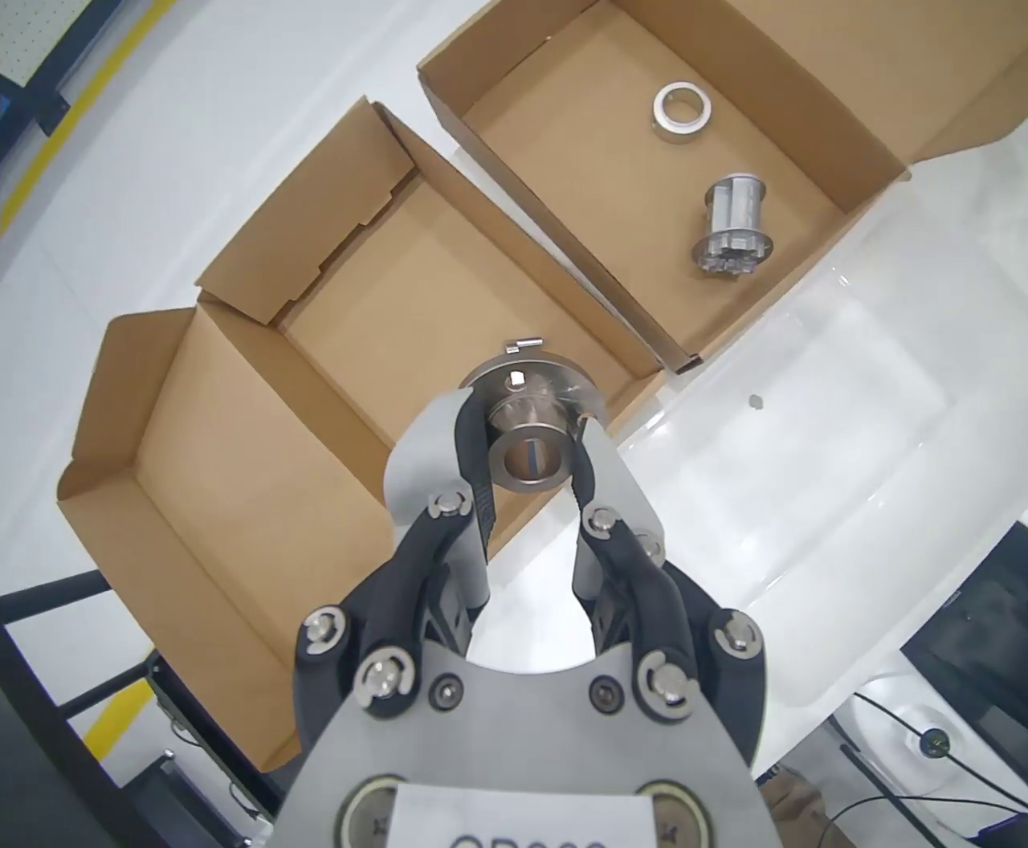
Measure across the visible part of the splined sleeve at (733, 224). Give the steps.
Real size ≈ 7.5 cm
Edges: (733, 173), (733, 275)
Size in the image = 275 - 173 = 102 px
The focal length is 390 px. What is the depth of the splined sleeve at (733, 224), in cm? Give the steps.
Depth = focal length × real size / size in the image = 390 × 7.5 / 102 = 28.7 cm
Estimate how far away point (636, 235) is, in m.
0.331
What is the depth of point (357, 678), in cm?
6.1
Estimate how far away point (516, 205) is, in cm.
33.7
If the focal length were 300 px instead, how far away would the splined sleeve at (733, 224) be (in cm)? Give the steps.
Depth = focal length × real size / size in the image = 300 × 7.5 / 102 = 22.1 cm
